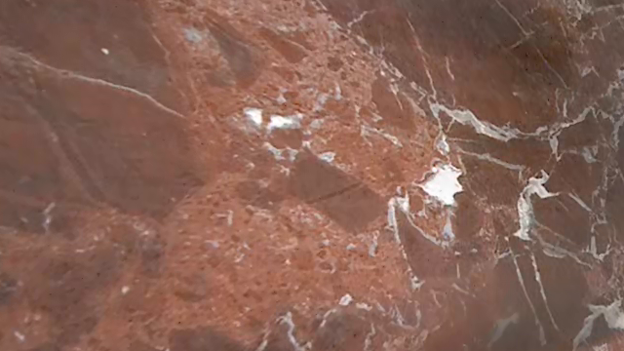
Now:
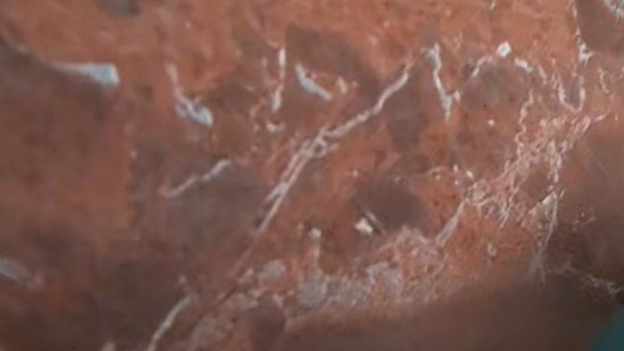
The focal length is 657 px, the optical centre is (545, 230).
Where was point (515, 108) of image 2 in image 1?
[359, 341]
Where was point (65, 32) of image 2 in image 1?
out of view
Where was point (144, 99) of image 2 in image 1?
out of view
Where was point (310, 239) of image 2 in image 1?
out of view
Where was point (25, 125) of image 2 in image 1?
out of view
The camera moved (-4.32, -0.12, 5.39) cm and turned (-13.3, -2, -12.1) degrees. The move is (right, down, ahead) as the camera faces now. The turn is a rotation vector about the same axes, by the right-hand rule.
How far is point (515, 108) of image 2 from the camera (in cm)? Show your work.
Match in image 1: (359, 341)
Lens distortion: small, but non-square pixels can throw off triangulation
Estimated depth ≈ 15.0 cm
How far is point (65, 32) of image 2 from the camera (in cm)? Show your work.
Match in image 1: out of view, so can't triangulate
Estimated depth ≈ 9.3 cm
